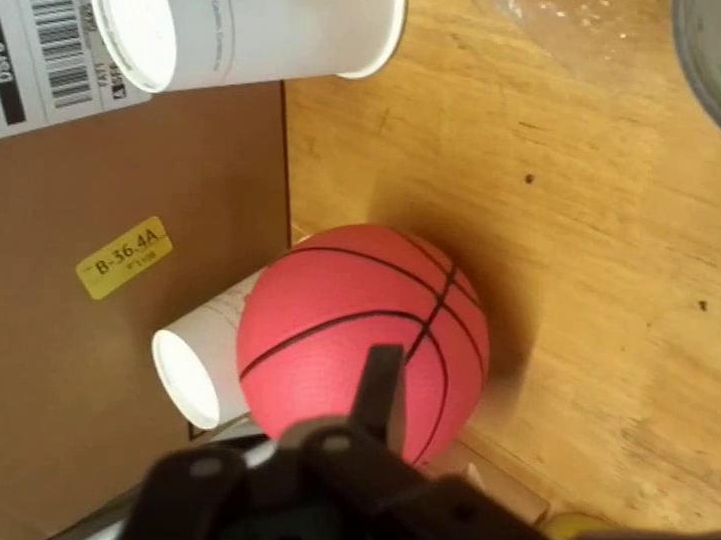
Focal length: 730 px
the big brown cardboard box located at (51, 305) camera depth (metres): 0.38
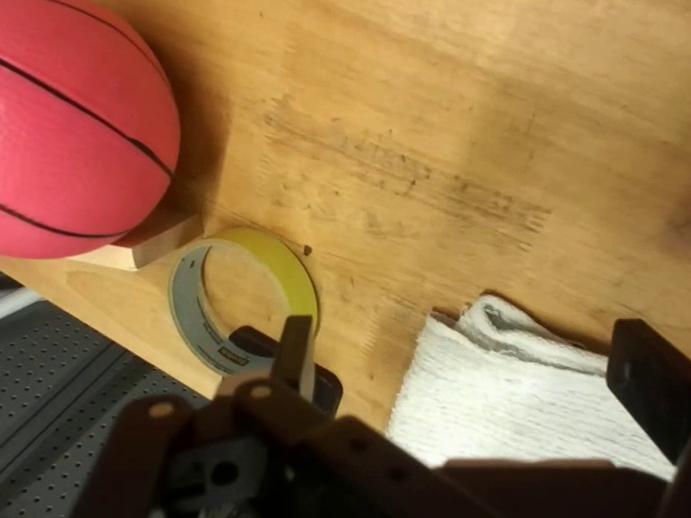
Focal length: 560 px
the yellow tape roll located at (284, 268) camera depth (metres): 0.28
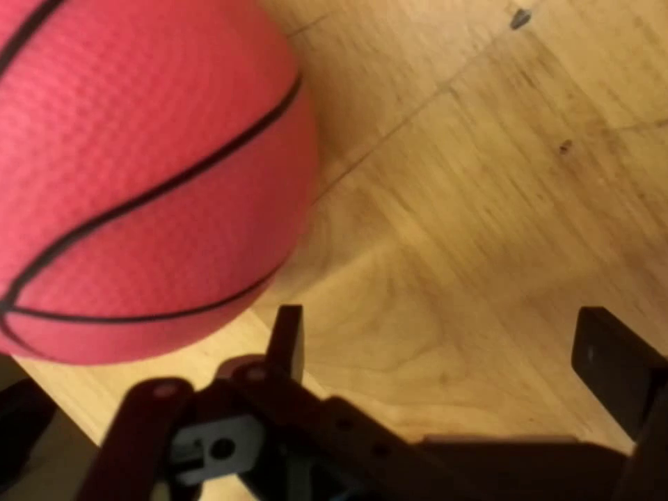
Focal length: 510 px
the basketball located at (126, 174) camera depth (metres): 0.12
